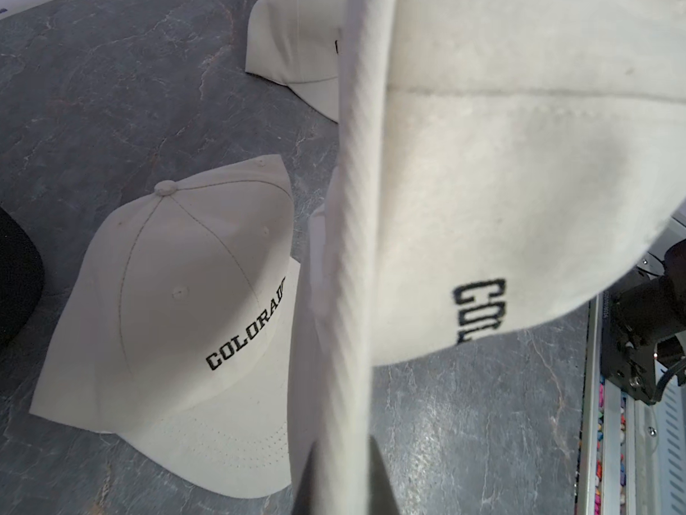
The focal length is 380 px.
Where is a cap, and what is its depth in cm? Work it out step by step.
Position in the image: (166, 365)
Opposite edges: (159, 463), (170, 181)
Size in the image = √((170 - 159)² + (463 - 181)²) = 282 px
Real size ≈ 18.0 cm
Depth = focal length × real size / size in the image = 380 × 18.0 / 282 = 24.3 cm
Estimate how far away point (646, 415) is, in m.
0.433
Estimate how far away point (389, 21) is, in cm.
6.1
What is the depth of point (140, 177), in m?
0.349
